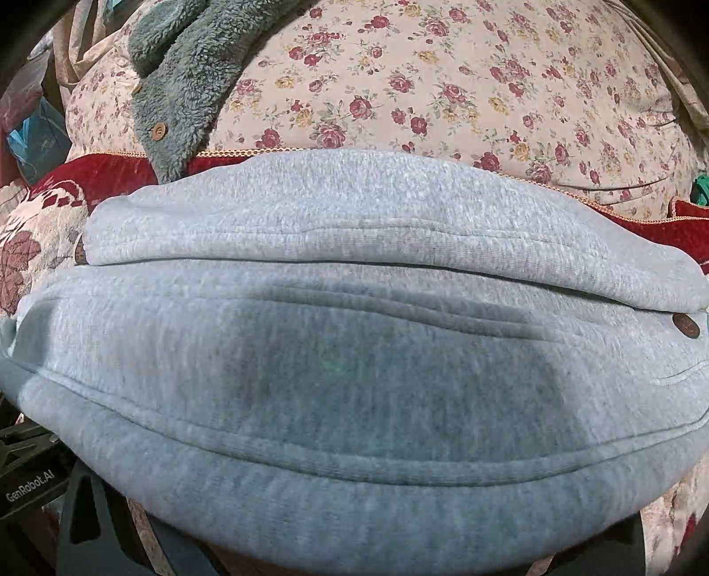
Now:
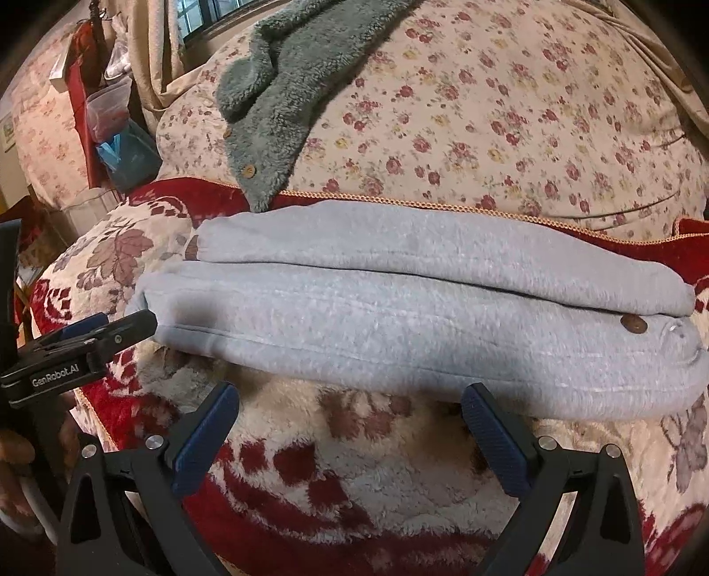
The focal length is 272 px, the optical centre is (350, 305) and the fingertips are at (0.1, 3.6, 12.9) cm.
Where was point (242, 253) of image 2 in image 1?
[128, 246]
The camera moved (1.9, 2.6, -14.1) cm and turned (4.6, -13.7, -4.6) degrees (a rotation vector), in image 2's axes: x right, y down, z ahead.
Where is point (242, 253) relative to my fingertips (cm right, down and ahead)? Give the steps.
Match in image 1: (128, 246)
Lens distortion: too large to triangulate
Estimated depth ≈ 32.5 cm
Right of the camera ≈ -13.8 cm
Down from the camera ≈ -6.6 cm
Offset = (right, down, depth) − fingertips = (-13.8, -6.6, 32.5) − (0.1, 3.6, 12.9) = (-13.9, -10.2, 19.6) cm
Would closing now pinch that exact spot? no
